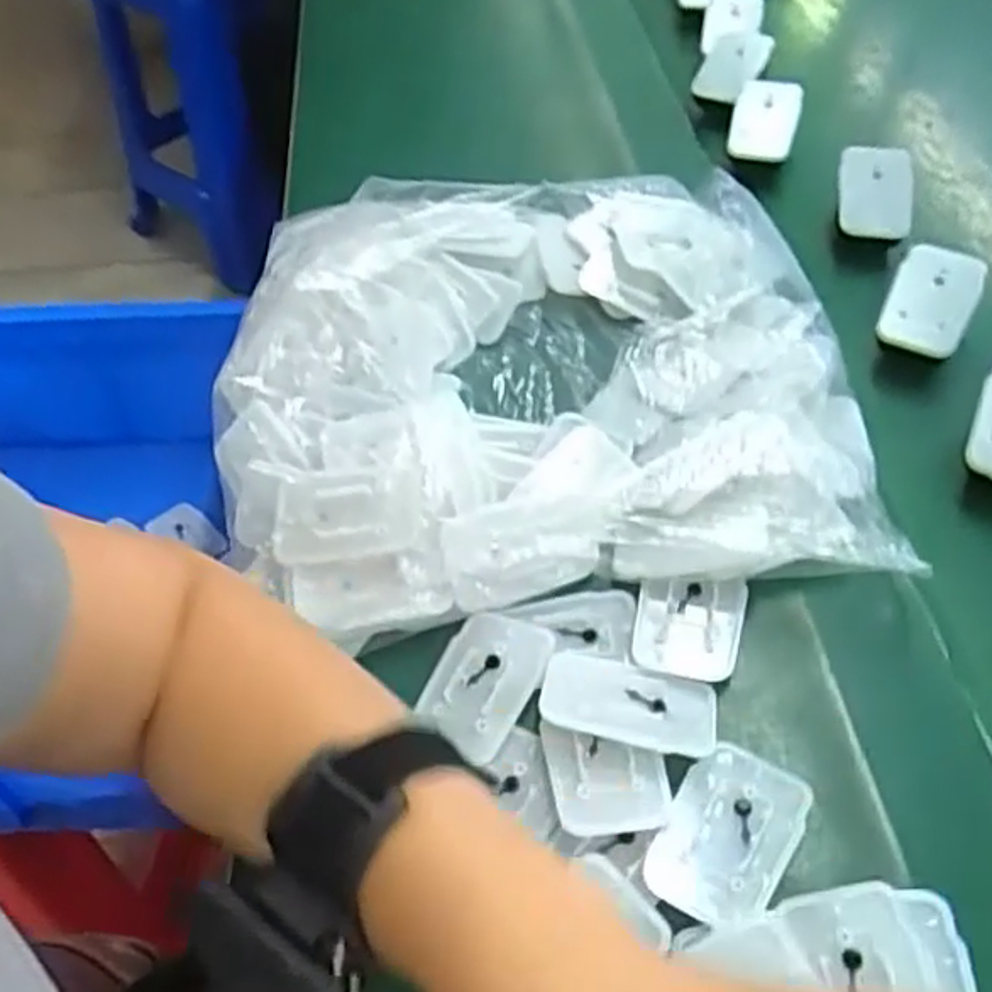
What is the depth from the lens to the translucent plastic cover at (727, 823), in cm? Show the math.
Edge pixels: (767, 761), (688, 915)
Actual size across the line of sight: about 6.4 cm
Size in pixels = sqrt((767 - 688)^2 + (915 - 761)^2) = 173 px
Focal length: about 980 px
Depth = focal length * actual size / size in pixels = 980 * 6.4 / 173 = 36.3 cm
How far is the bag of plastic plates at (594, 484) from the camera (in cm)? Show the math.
Edge pixels: (212, 417), (864, 417)
Actual size across the line of sight: about 34.0 cm
Size in pixels = 864 - 212 = 652 px
Depth = focal length * actual size / size in pixels = 980 * 34.0 / 652 = 51.1 cm
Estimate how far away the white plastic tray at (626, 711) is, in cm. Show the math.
Edge pixels: (541, 684), (716, 730)
Actual size across the line of sight: about 7.4 cm
Size in pixels = sqrt((716 - 541)^2 + (730 - 684)^2) = 181 px
Depth = focal length * actual size / size in pixels = 980 * 7.4 / 181 = 40.1 cm
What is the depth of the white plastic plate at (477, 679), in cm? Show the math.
Edge pixels: (545, 627), (466, 758)
Actual size across the line of sight: about 6.5 cm
Size in pixels = sqrt((545 - 466)^2 + (758 - 627)^2) = 153 px
Depth = focal length * actual size / size in pixels = 980 * 6.5 / 153 = 41.6 cm
